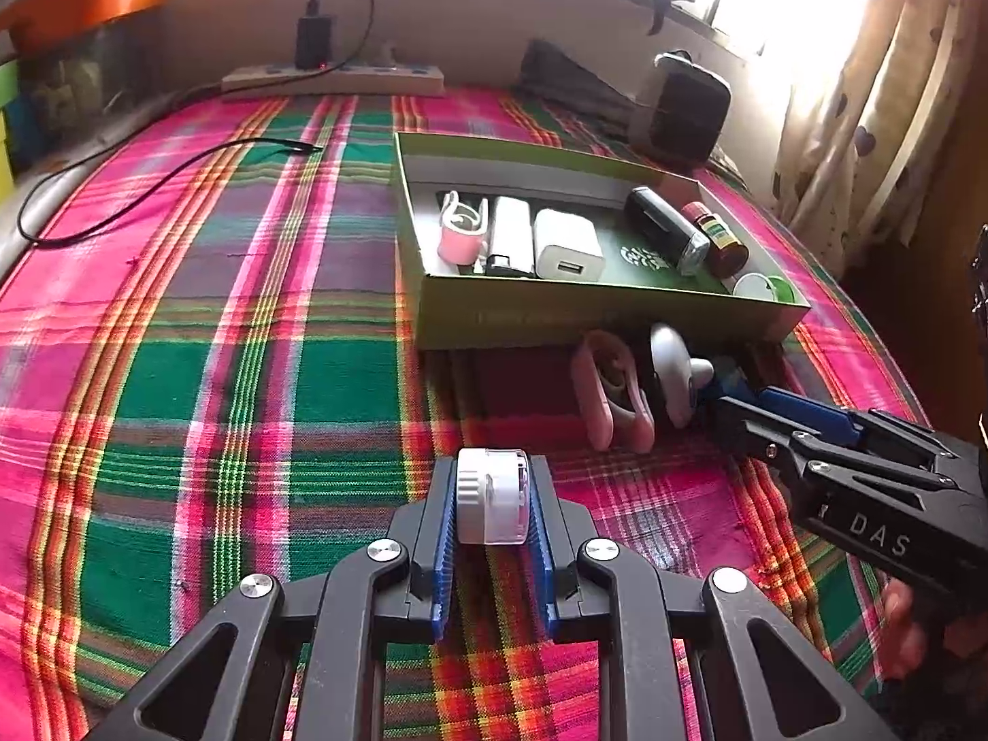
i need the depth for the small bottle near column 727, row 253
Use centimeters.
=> 23.9 cm
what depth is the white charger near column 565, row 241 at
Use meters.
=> 0.193 m
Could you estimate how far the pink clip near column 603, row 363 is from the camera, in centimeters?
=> 15.6 cm
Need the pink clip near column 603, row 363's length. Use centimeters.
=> 4.7 cm
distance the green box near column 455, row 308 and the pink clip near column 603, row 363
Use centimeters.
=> 6.0 cm
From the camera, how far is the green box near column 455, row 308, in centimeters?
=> 14.3 cm
